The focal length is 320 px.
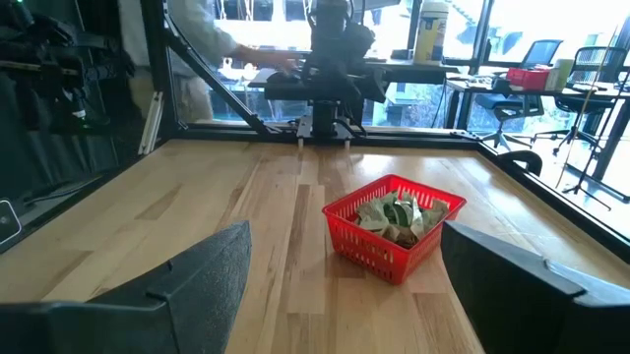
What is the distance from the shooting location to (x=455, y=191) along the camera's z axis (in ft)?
1.779

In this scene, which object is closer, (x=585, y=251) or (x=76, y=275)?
(x=76, y=275)

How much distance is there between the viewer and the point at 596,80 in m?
2.705

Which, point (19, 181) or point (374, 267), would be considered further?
point (19, 181)

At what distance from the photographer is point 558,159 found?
2.919 m

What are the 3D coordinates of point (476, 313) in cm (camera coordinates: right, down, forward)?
(4.3, 3.7, 8.7)

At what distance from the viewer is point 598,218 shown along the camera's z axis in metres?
0.445

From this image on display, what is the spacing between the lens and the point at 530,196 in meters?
0.538

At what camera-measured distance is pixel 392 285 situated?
1.089 ft

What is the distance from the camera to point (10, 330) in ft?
0.115

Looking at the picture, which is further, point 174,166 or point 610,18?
point 610,18

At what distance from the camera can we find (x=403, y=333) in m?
0.279

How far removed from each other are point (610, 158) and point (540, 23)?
131.0cm

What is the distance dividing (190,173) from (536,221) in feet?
1.836

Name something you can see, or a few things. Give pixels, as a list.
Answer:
- person [197,39]

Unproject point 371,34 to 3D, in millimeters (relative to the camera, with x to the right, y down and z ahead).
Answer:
(89, -253, 561)

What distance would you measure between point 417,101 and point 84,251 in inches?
114.00

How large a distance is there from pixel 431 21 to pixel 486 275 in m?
1.251
